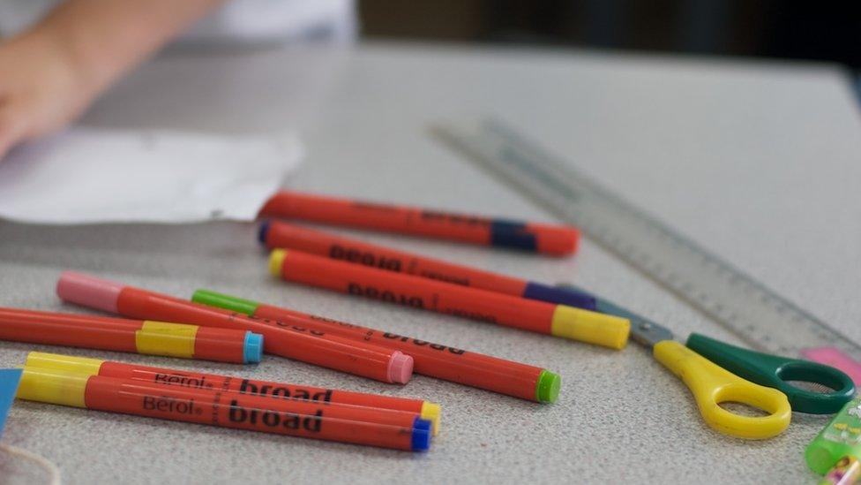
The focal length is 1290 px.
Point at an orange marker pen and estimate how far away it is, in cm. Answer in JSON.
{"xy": [233, 383], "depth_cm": 40.0}
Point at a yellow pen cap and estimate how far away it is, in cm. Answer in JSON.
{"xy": [590, 327], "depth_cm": 43.7}
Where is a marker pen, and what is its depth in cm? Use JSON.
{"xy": [226, 409], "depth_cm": 39.2}
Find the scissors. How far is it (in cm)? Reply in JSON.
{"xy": [738, 377], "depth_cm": 41.5}
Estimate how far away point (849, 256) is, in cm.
50.2
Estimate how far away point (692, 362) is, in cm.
42.0
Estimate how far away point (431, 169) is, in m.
0.572
